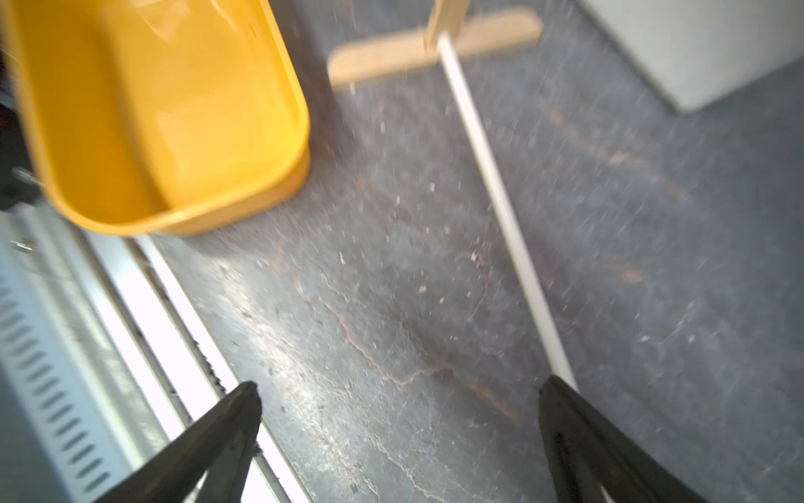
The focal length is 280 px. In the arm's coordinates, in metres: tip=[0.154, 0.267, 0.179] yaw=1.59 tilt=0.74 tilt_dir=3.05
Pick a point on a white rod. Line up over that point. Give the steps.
White rod: pixel (496, 187)
Spot straight below the gripper: (378, 359)
Offset right in the picture ≈ 0.100 m
Offset up in the picture ≈ 0.137 m
Picture right, in the arm's axes = (cos(yaw), sin(yaw)) = (cos(1.59), sin(1.59)) = (-0.019, 1.000)
Picture up, in the arm's axes = (-sin(yaw), cos(yaw)) = (-1.000, -0.019)
Move = offset right × picture right + offset up × picture up = 0.100 × (-0.019, 1.000) + 0.137 × (-1.000, -0.019) = (-0.139, 0.097) m
New position = tip + move = (0.154, 0.267) + (-0.139, 0.097) = (0.015, 0.364) m
Length of the move = √((-0.139)² + 0.097²) = 0.169 m
Lined up before the move (within 0.02 m)? 0.169 ≥ 0.02, so no
